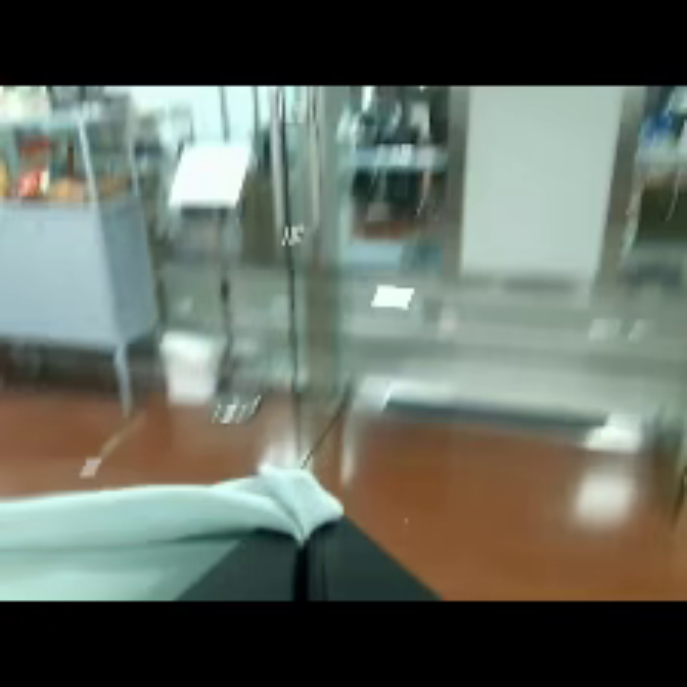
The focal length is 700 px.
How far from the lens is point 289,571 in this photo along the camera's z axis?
0.483 feet

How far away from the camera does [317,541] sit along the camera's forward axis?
6.49 inches

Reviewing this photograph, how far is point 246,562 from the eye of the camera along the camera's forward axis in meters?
0.148

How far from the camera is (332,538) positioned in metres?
0.165

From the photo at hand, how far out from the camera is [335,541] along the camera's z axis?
162 mm

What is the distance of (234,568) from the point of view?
14.4cm
